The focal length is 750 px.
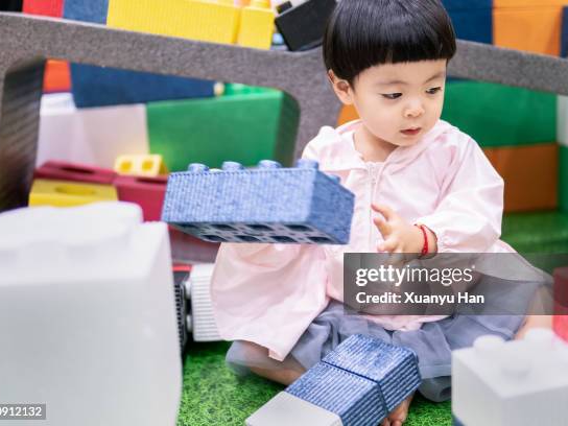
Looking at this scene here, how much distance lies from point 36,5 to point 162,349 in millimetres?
895

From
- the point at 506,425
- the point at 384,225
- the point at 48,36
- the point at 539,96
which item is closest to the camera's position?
the point at 506,425

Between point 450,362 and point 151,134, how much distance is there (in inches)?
43.0

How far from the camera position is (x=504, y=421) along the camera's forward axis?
59 centimetres

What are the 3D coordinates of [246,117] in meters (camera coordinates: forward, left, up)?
(1.83, 0.09, 0.23)

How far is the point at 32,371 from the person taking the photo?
60cm

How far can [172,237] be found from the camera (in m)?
1.52

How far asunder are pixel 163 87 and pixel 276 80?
0.61 metres

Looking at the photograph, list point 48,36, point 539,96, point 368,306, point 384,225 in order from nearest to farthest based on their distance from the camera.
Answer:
point 384,225 → point 368,306 → point 48,36 → point 539,96

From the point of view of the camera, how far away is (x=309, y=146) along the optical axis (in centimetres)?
106

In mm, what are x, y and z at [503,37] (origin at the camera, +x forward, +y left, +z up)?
(1504, -438, 351)

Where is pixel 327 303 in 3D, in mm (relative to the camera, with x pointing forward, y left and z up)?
(1014, -58, -121)

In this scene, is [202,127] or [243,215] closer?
[243,215]

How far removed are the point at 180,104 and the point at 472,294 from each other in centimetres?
100

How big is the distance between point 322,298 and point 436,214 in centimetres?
19

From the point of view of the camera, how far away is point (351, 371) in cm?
86

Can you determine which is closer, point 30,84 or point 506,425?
point 506,425

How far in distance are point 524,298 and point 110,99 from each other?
1146 millimetres

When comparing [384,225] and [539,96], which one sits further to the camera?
[539,96]

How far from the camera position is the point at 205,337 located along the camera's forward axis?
3.61 feet

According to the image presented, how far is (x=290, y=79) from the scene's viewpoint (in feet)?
4.15

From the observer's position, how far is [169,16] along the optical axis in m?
1.26

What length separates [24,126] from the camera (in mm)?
1447
